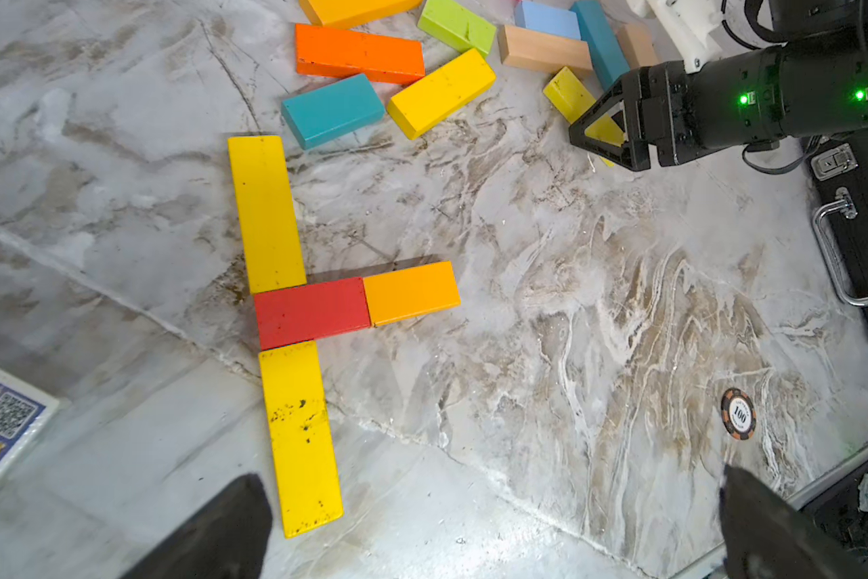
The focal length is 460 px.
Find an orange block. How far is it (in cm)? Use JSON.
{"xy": [335, 52], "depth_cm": 31.5}
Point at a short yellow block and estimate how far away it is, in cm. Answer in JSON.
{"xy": [349, 1], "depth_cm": 33.1}
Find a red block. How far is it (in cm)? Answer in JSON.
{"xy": [308, 311], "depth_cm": 26.4}
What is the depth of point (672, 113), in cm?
31.0
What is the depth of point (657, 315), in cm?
39.2
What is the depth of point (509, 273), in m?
0.34
